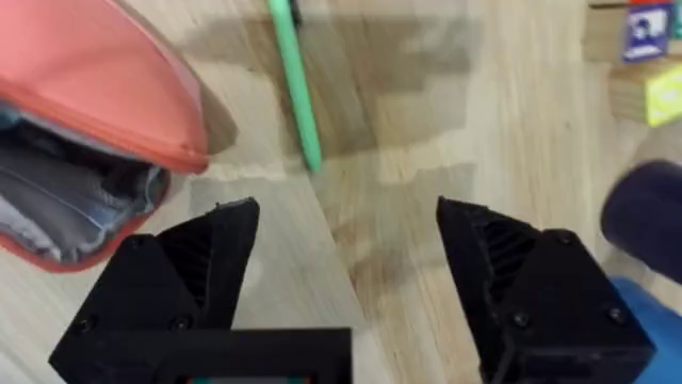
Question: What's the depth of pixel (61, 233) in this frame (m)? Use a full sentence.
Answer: The image puts pixel (61, 233) at a depth of 0.154 metres.

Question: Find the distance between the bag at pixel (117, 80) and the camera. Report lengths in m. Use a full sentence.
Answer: The distance from the camera to the bag at pixel (117, 80) comes out to 0.142 metres.

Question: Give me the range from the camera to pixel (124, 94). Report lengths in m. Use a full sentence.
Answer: The distance from the camera to pixel (124, 94) comes out to 0.141 metres.

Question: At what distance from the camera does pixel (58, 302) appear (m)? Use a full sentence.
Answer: By my estimate, pixel (58, 302) is 0.247 metres from the camera.

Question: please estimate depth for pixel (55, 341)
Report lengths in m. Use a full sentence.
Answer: Relative to the camera, pixel (55, 341) sits at a depth of 0.257 metres.

